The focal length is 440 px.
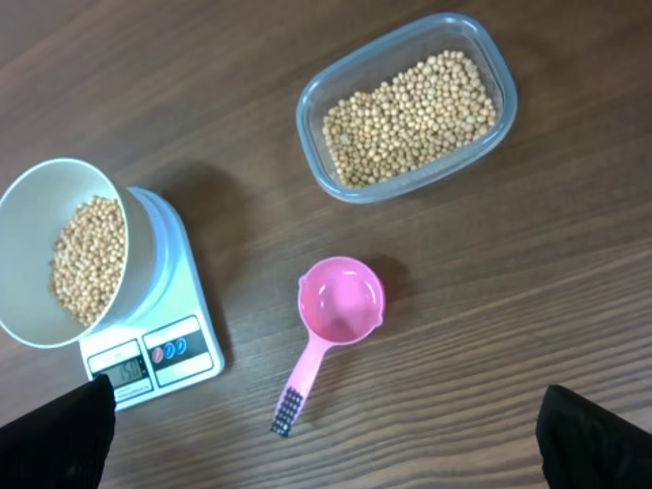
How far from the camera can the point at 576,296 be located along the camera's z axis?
1.131ft

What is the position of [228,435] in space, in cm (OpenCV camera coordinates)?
(-9.3, 18.3, 42.1)

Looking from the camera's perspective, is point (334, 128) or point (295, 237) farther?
point (295, 237)

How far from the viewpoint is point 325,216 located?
418 millimetres

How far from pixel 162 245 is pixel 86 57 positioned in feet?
0.98

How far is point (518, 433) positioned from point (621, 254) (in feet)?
0.53

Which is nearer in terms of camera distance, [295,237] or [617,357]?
[617,357]

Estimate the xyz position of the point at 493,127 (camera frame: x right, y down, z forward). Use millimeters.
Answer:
(119, -83, 310)

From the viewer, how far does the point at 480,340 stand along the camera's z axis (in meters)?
0.36

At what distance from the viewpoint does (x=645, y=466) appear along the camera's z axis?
0.06 meters

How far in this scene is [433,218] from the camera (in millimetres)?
387

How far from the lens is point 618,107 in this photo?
13.86 inches

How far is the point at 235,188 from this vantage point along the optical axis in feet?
1.48

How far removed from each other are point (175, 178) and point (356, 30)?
24.2 cm

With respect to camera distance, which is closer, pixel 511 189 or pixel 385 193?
pixel 385 193

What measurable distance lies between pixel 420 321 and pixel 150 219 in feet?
0.87

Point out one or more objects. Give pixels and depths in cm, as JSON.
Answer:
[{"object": "bowl", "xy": [33, 232], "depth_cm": 43.7}]

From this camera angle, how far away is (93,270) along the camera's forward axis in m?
0.41
